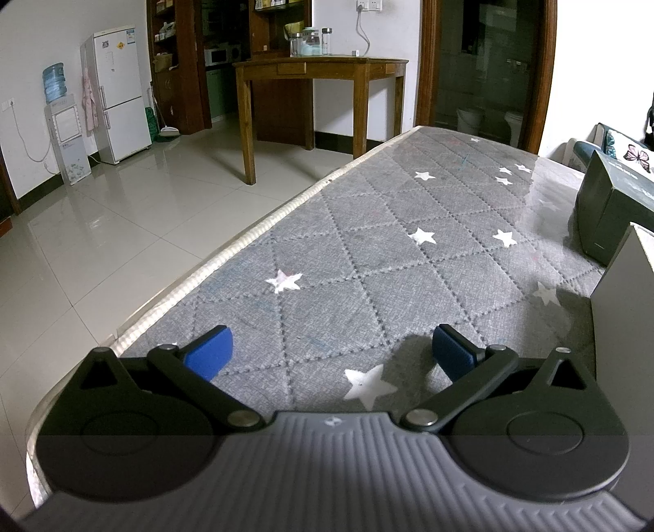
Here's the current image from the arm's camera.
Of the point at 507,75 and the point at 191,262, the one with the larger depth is the point at 507,75.
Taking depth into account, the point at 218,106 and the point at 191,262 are 9.5 feet apart.
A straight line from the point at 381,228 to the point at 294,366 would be 0.5 feet long.
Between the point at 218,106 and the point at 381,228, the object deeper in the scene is the point at 218,106.
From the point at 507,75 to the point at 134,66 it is 13.2 feet.
